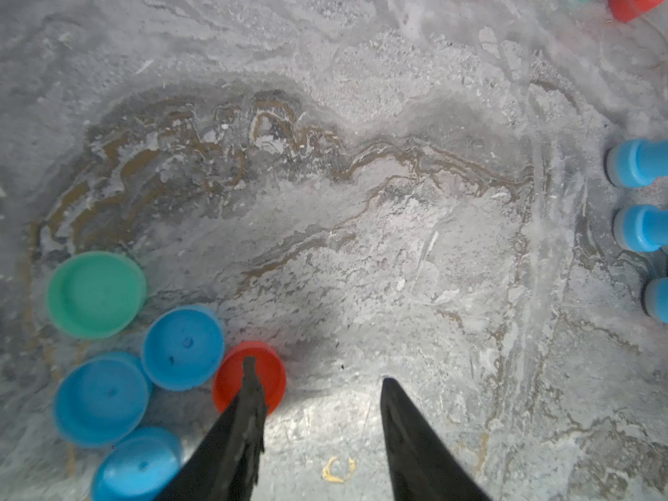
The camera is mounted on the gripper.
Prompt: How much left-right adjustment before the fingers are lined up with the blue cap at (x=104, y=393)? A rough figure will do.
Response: Left: 7 centimeters

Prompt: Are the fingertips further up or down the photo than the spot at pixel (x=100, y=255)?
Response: Down

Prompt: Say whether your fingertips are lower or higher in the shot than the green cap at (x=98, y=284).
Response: Lower

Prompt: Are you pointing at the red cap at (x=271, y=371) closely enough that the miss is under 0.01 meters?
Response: No

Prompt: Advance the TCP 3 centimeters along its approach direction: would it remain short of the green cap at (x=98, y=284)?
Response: No

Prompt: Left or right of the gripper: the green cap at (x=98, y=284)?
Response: Left

